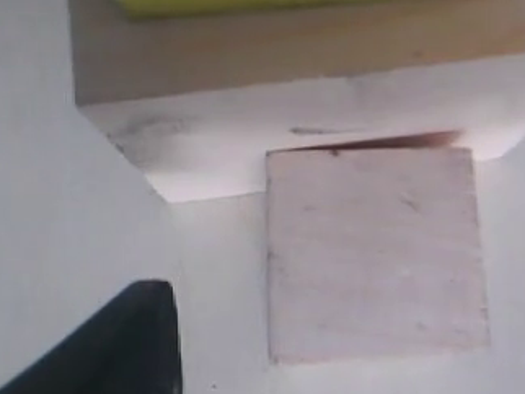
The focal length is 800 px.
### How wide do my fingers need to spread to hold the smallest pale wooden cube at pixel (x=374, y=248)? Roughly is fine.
4 cm wide.

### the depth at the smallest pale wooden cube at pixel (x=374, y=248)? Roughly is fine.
About 15 cm from the camera.

